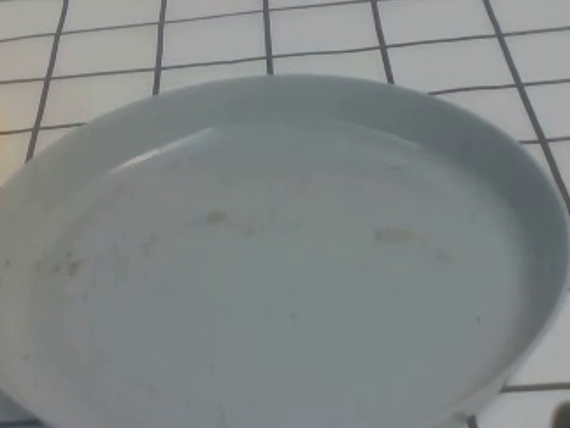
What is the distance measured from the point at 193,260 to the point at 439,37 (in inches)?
6.78

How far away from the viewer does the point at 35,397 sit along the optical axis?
0.312 m

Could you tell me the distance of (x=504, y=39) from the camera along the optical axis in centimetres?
46.3

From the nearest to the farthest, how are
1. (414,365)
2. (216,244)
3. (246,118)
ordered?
(414,365) → (216,244) → (246,118)

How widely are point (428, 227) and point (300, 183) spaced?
0.172 ft

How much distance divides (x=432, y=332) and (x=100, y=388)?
0.335ft

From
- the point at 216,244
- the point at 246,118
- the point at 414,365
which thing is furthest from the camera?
the point at 246,118

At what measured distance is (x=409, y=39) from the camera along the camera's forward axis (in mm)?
470

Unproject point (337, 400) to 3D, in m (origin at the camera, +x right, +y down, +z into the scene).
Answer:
(0.015, 0.054, 0.306)

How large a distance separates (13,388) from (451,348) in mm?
131

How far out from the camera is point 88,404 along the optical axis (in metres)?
0.311

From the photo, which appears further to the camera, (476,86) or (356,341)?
(476,86)

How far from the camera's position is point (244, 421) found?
302mm

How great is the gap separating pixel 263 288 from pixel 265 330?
20 mm

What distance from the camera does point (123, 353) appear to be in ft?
1.073

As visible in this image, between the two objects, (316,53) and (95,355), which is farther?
(316,53)

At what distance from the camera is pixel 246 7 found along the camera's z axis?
50.7cm

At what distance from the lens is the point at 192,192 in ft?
1.284

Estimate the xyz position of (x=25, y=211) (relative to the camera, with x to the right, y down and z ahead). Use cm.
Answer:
(-9.2, -0.1, 37.5)

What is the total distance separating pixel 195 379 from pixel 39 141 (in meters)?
0.157

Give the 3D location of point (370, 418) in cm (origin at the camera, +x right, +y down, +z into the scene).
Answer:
(2.4, 5.8, 29.9)

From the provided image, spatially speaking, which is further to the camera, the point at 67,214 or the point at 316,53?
the point at 316,53

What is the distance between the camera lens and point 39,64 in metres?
0.482
